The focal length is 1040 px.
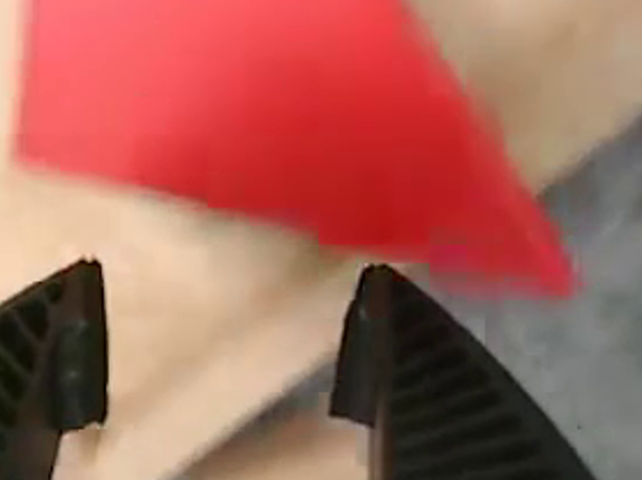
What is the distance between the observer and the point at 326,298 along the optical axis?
0.141 m

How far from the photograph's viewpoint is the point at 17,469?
0.312 ft

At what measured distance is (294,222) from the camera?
0.438 feet

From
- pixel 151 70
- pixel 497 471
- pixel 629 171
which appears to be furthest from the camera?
pixel 629 171

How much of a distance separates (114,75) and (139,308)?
39 mm

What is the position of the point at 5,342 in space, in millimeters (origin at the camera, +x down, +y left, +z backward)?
(11, 33, -108)

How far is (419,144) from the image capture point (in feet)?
0.414

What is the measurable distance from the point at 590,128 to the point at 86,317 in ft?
0.207

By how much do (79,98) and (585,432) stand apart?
9.4 centimetres

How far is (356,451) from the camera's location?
0.152m

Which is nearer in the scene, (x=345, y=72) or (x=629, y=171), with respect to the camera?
(x=345, y=72)

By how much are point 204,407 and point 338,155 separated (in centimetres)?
4.6

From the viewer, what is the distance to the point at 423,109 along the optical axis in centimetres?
12.4

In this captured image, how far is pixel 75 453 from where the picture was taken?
0.506 ft

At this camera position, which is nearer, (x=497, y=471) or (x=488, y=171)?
(x=497, y=471)

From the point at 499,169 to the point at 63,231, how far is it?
5.8 centimetres

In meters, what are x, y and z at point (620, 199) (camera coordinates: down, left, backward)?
(-0.006, -0.039, -0.144)

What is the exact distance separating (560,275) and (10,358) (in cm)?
6.9

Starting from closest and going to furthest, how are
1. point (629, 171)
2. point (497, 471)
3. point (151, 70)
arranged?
point (497, 471)
point (151, 70)
point (629, 171)

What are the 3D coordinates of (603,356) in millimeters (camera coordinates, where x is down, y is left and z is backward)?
(16, -40, -160)

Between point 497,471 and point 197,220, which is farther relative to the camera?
point 197,220

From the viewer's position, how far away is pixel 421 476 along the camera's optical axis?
0.097 m

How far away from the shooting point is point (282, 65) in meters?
0.121
